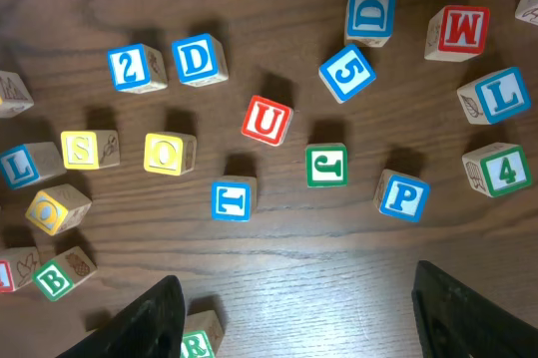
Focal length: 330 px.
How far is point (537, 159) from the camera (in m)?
0.252
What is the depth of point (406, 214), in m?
0.239
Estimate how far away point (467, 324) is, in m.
0.065
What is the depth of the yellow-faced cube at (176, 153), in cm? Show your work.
Real size ≈ 3.8 cm
Opposite edges: (145, 150), (194, 156)
Size in the image = sqrt((194 - 145)^2 + (156 - 150)^2) = 49 px
Depth = focal length * real size / size in the image = 330 * 3.8 / 49 = 25.6 cm
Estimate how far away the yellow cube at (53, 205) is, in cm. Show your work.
Real size ≈ 4.2 cm
Opposite edges: (37, 194), (79, 223)
Size in the image = sqrt((79 - 37)^2 + (223 - 194)^2) = 51 px
Depth = focal length * real size / size in the image = 330 * 4.2 / 51 = 27.2 cm
